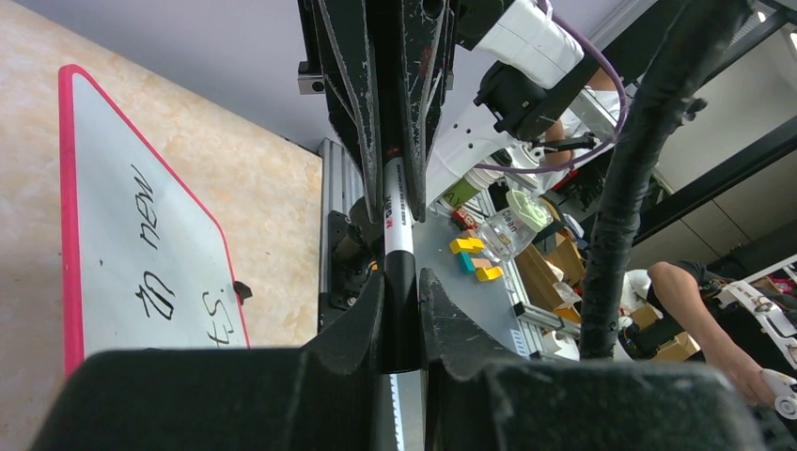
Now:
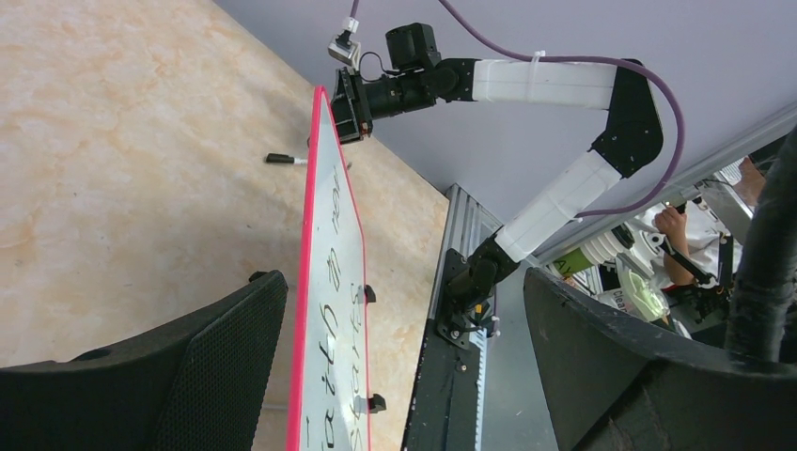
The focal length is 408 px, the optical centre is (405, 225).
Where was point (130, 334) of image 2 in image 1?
out of view
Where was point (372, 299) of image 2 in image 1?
[247, 294]
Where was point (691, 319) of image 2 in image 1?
[578, 210]
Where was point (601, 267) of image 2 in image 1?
[492, 186]
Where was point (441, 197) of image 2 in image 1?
[312, 157]
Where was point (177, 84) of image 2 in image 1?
out of view
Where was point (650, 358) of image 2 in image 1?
on the gripper
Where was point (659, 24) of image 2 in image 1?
out of view
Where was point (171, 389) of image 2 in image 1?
on the gripper
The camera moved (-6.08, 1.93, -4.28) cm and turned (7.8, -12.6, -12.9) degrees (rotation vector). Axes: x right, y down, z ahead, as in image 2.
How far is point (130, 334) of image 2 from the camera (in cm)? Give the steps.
In image 1: out of view, so can't triangulate
Depth ≈ 37.7 cm
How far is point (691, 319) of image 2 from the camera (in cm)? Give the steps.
In image 1: (578, 210)
Lens distortion: small
With the camera's turn undone = (578, 210) rotated by (-7.8, 12.6, 12.9) degrees = (691, 323)
Parallax in y = 323 − 319 = 4 px, too small to triangulate
Depth ≈ 387.5 cm
